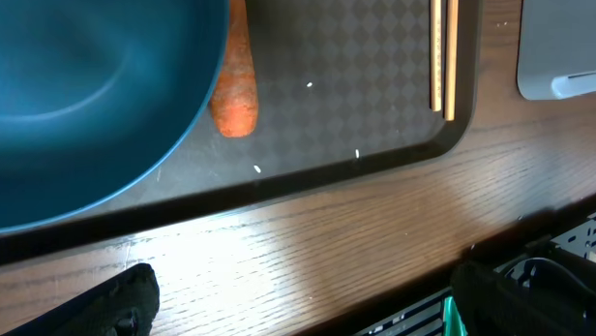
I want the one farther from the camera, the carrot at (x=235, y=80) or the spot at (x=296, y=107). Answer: the spot at (x=296, y=107)
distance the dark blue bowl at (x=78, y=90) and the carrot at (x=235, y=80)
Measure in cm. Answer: 8.4 centimetres
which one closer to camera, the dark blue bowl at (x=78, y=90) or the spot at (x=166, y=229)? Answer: the dark blue bowl at (x=78, y=90)
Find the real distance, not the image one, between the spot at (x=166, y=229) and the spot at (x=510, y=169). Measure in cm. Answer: 34.9 centimetres
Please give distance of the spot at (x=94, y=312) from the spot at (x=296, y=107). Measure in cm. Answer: 17.4 centimetres
